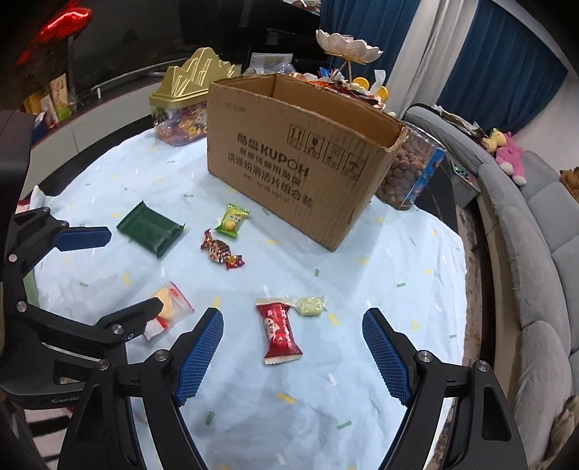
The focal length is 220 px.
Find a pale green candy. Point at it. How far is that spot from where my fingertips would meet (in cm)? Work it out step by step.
Where the fingertips would meet: at (294, 310), depth ≈ 12.9 cm
Pale green candy: at (309, 306), depth ≈ 21.9 cm
Forward = object depth - fingertip depth = 21.9 - 12.9 = 9.0 cm
Right of the fingertips ≈ 1.5 cm
Down from the fingertips ≈ 2.1 cm
Total distance = sqrt(forward^2 + right^2 + down^2) = sqrt(9.0^2 + 1.5^2 + 2.1^2) = 9.4 cm
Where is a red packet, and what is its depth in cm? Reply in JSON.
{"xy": [280, 332], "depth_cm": 18.8}
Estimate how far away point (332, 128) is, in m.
0.171
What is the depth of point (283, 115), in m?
0.187
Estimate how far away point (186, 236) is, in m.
0.246
